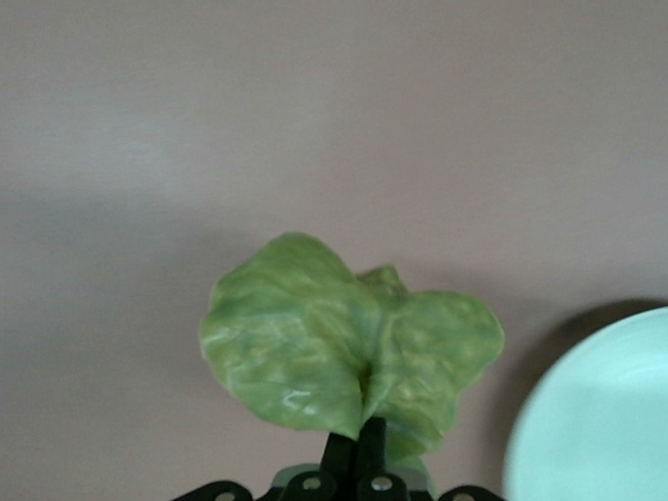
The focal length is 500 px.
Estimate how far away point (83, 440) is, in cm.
30.8
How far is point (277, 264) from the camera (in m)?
0.147
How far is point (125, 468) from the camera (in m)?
0.309
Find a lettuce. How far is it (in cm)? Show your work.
Position in the image: (349, 351)
Opposite edges: (209, 299), (461, 393)
Span in pixels = √((461 - 209)² + (393 - 299)²) = 269 px
Actual span ≈ 8.2 cm
Depth = focal length · actual span / span in pixels = 500 · 8.2 / 269 = 15.2 cm
